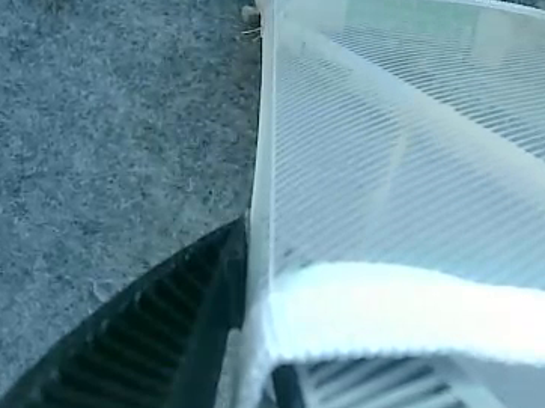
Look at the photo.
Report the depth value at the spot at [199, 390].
10.0cm.

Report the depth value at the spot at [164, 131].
26.3cm.

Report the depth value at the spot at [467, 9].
25.8cm.

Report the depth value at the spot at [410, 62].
23.8cm.

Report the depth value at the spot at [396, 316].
10.2cm.

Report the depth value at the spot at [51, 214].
26.4cm.

